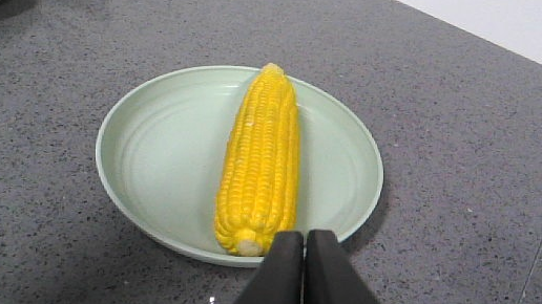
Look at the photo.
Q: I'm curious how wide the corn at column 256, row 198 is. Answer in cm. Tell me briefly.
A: 4.7 centimeters
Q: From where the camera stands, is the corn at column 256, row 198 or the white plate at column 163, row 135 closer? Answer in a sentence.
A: The corn is the nearer one.
